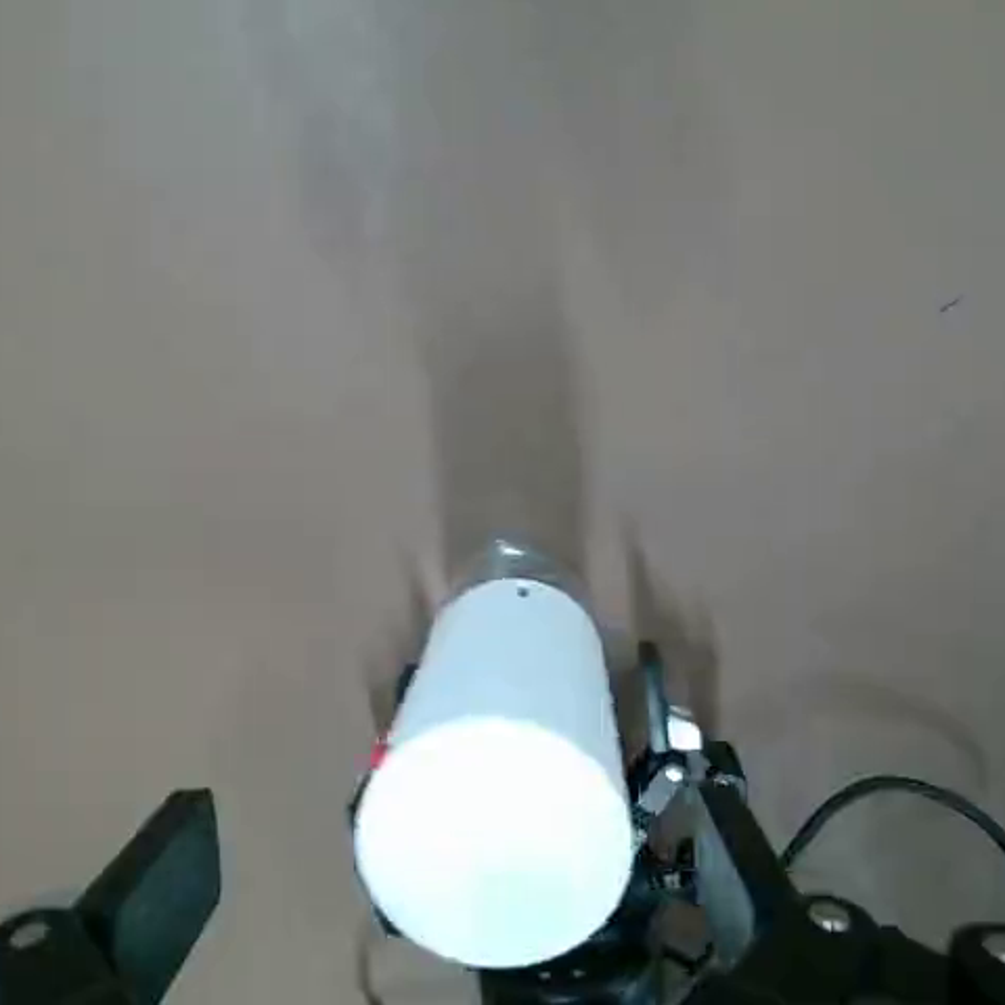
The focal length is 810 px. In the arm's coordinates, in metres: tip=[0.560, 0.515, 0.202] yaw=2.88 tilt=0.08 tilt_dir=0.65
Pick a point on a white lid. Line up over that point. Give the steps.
White lid: pixel (499, 798)
Going straight down, the gripper lands at: (466, 774)
Error right in the image ≈ 0.007 m
Error up in the image ≈ -0.005 m
Image right, in the arm's axes = (cos(yaw), sin(yaw)) = (cos(2.88), sin(2.88)) = (-0.966, 0.259)
Image up, in the arm's axes = (-sin(yaw), cos(yaw)) = (-0.259, -0.966)
Move = error right · image right + error up · image up = 0.007 · (-0.966, 0.259) + (-0.005) · (-0.259, -0.966) = (-0.005, 0.007) m
Goal = tip + move = (0.560, 0.515) + (-0.005, 0.007) = (0.555, 0.522) m
Distance to move = √((-0.005)² + 0.007²) = 0.009 m
Lined up before moving (within 0.02 m)? 0.009 < 0.02, so yes
